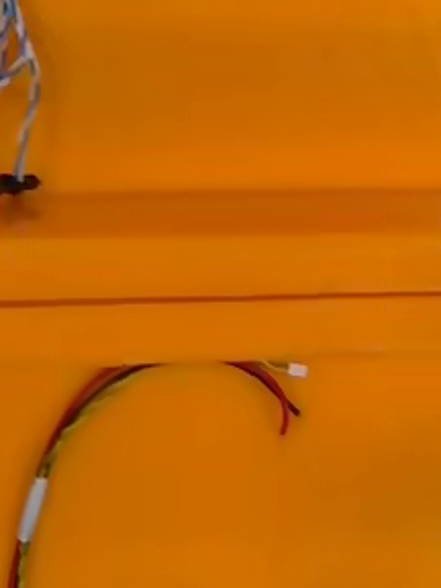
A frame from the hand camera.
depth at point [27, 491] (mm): 265
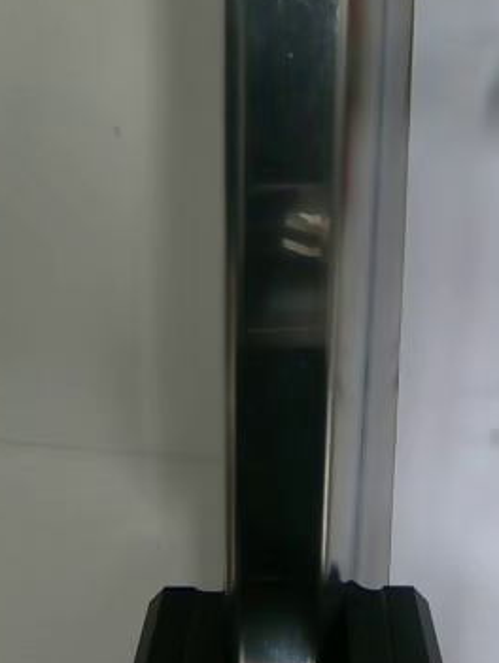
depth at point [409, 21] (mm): 88
